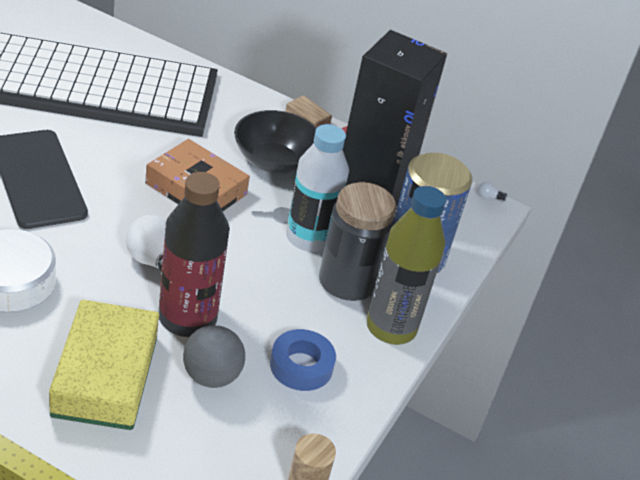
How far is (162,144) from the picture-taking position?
48.73 inches

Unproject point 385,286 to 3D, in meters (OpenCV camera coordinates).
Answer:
(0.062, 0.044, 1.023)

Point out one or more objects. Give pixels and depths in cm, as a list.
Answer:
- phone [39, 180]: 114.6 cm
- keyboard [105, 85]: 127.6 cm

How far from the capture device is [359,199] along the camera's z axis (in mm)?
1040

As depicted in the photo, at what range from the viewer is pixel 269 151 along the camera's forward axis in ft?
4.110

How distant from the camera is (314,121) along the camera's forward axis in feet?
4.193

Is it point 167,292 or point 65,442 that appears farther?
point 167,292

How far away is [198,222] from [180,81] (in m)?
0.412

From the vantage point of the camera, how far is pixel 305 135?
4.130 feet

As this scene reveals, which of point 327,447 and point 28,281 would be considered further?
point 28,281

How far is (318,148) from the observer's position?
1.069 metres

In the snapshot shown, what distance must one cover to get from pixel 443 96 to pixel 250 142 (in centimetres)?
51.4

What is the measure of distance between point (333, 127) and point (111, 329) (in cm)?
29.9

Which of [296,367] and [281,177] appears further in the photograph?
[281,177]

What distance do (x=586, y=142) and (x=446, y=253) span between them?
55.7 centimetres

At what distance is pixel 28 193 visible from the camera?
44.43 inches

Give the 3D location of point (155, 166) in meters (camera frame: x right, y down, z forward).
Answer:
(-0.178, -0.079, 1.162)

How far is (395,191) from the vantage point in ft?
3.843
